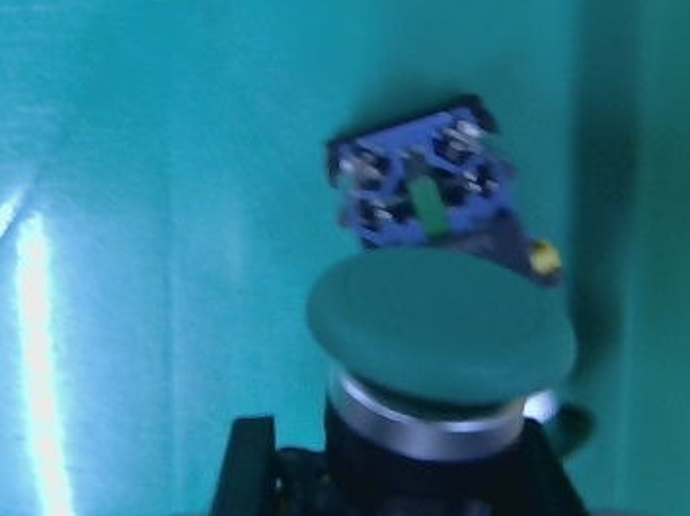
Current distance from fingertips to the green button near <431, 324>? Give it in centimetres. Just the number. 3.8
